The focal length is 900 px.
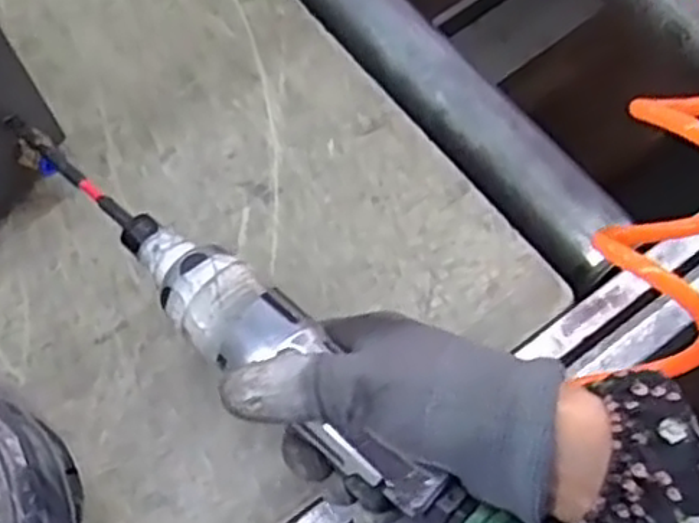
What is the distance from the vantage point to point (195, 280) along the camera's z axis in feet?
1.215

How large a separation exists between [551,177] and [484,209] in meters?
0.052

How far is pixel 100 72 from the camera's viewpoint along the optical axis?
507mm

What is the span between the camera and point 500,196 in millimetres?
490

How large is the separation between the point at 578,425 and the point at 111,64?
337mm

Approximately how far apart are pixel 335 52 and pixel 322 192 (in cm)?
8.9

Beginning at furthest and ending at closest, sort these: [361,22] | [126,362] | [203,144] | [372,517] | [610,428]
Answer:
[361,22]
[203,144]
[126,362]
[372,517]
[610,428]

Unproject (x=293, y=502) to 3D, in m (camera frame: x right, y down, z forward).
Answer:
(-0.026, 0.110, 0.404)

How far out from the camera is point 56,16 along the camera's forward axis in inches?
20.71

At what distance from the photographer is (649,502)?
30.2 cm

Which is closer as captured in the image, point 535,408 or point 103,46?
point 535,408

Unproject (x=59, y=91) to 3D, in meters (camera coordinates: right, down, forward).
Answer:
(-0.162, -0.095, 0.503)

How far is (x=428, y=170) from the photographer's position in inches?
18.63

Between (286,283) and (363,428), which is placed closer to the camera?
(363,428)

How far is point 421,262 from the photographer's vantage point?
17.71 inches

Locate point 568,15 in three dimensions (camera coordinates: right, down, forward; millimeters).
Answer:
(177, -199, 743)

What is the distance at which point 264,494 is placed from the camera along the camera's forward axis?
406mm

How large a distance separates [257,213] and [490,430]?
7.97 inches

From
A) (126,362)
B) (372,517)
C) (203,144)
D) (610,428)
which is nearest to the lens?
(610,428)

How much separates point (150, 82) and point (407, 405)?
0.907ft

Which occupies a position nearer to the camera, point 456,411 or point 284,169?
point 456,411

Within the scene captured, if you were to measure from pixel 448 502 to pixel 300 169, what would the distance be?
0.206 m

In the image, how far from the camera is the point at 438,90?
0.511 meters
